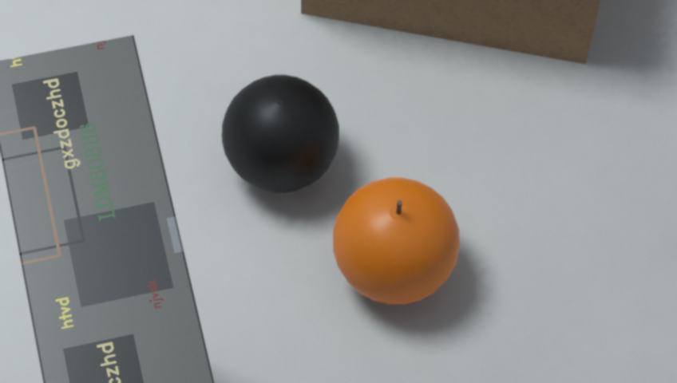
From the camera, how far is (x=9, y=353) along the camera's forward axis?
97.8cm

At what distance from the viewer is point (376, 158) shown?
1.035 metres

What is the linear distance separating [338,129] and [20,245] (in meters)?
0.331

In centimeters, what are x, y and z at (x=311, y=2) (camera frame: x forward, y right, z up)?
(106.6, -1.4, 10.1)

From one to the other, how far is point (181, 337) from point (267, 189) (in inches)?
12.88

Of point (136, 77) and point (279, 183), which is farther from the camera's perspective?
point (279, 183)

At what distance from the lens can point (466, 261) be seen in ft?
3.303

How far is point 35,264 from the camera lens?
27.16 inches

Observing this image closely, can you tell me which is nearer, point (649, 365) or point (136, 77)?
point (136, 77)

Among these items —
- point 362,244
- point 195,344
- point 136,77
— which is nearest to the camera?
point 195,344

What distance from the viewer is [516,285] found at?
1001mm

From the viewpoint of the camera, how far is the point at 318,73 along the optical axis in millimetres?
1060

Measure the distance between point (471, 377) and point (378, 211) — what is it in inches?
3.78

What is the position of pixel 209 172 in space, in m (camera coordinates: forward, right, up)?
(1.029, -0.067, 0.010)

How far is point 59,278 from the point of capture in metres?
0.687

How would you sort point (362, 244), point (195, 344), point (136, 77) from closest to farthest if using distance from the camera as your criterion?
point (195, 344) < point (136, 77) < point (362, 244)

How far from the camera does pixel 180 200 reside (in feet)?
3.350

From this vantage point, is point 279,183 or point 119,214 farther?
point 279,183

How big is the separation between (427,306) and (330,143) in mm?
95

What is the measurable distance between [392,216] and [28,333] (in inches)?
7.50

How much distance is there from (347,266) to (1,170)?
0.196 metres

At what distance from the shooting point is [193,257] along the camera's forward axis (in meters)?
1.005

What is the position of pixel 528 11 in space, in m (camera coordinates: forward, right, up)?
(1.033, 0.099, 0.093)
